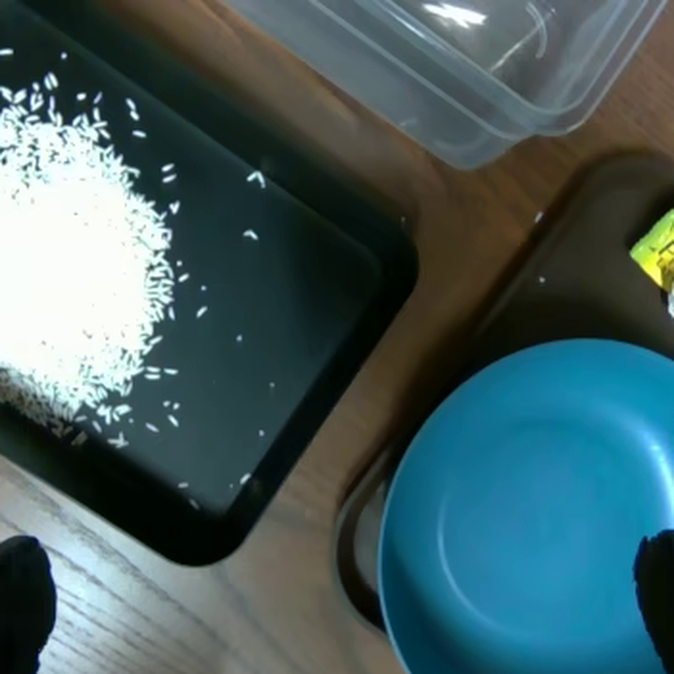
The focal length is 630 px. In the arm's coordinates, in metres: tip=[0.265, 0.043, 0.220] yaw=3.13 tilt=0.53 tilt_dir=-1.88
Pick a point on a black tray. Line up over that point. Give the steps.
Black tray: at (300, 290)
Where the gripper would land: (264, 432)
Offset right in the picture ≈ 0.018 m
Offset up in the picture ≈ 0.073 m
Picture right, in the arm's axes = (cos(yaw), sin(yaw)) = (cos(3.13), sin(3.13)) = (-1.000, 0.012)
Picture up, in the arm's axes = (-sin(yaw), cos(yaw)) = (-0.012, -1.000)
Move = offset right × picture right + offset up × picture up = 0.018 × (-1.000, 0.012) + 0.073 × (-0.012, -1.000) = (-0.019, -0.073) m
New position = tip + move = (0.265, 0.043) + (-0.019, -0.073) = (0.246, -0.030) m
Length of the move = √((-0.019)² + (-0.073)²) = 0.075 m
Already lined up (within 0.02 m)? 0.075 ≥ 0.02, so no
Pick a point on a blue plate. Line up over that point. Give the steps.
Blue plate: at (580, 452)
Where the gripper would land: (264, 432)
Offset right in the picture ≈ 0.172 m
Offset up in the picture ≈ -0.012 m
Picture right, in the arm's axes = (cos(yaw), sin(yaw)) = (cos(3.13), sin(3.13)) = (-1.000, 0.012)
Picture up, in the arm's axes = (-sin(yaw), cos(yaw)) = (-0.012, -1.000)
Move = offset right × picture right + offset up × picture up = 0.172 × (-1.000, 0.012) + (-0.012) × (-0.012, -1.000) = (-0.172, 0.014) m
New position = tip + move = (0.265, 0.043) + (-0.172, 0.014) = (0.093, 0.057) m
Length of the move = √((-0.172)² + 0.014²) = 0.173 m
Already lined up (within 0.02 m)? 0.173 ≥ 0.02, so no
